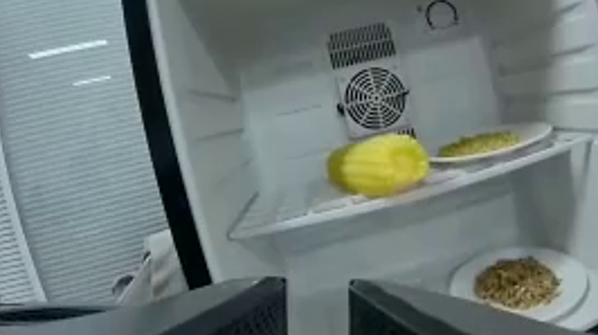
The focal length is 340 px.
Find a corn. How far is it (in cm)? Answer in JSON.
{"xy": [390, 163], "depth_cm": 25.0}
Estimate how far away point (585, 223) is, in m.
0.302
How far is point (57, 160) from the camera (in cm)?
100.3
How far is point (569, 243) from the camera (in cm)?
33.1
